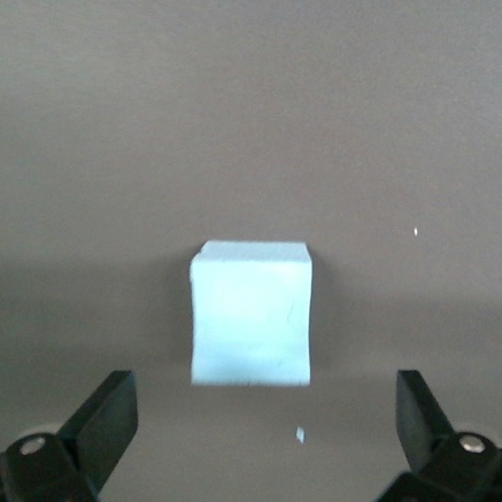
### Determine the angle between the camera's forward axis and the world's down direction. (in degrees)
11°

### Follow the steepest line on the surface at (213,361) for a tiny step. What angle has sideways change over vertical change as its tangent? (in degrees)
86°

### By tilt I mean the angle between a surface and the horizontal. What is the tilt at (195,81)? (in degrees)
0°

